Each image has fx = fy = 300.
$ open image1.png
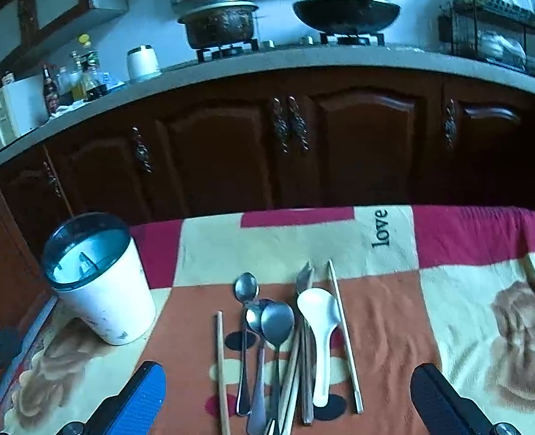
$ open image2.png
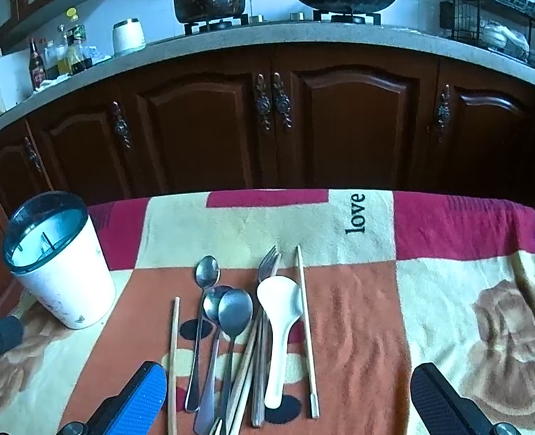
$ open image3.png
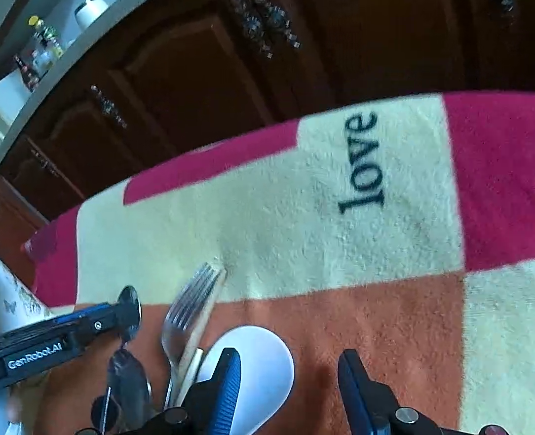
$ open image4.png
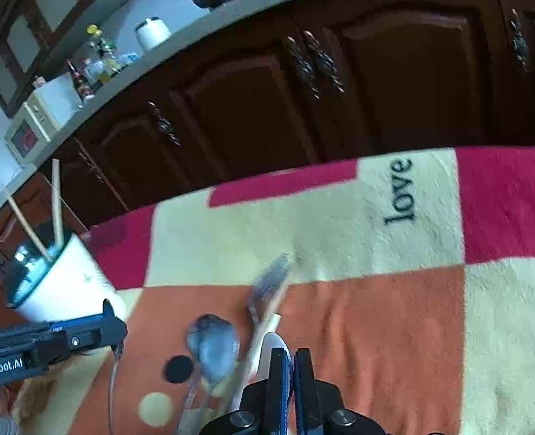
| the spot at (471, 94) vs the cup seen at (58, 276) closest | the cup seen at (58, 276) |
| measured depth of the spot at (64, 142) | 920 mm |
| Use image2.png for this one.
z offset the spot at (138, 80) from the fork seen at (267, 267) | 342 mm |
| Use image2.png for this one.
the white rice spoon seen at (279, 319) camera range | 290 mm |
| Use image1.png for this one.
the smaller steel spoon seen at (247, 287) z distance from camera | 388 mm |
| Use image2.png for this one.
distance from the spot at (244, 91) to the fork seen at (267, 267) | 513 mm |
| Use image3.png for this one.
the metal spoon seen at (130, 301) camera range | 210 mm |
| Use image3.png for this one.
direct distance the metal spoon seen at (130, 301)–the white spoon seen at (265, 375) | 131 mm |
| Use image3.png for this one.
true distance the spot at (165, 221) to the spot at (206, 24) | 453 mm |
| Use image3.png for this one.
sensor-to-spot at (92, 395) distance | 179 mm |
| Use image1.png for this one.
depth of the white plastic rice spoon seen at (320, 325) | 311 mm |
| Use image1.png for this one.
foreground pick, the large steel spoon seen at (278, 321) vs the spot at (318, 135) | the large steel spoon seen at (278, 321) |
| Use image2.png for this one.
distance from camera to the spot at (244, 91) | 705 mm |
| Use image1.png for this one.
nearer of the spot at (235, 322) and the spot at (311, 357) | the spot at (311, 357) |
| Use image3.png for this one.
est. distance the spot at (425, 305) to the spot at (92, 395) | 240 mm |
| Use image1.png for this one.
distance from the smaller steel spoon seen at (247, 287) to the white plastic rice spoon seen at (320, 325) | 116 mm |
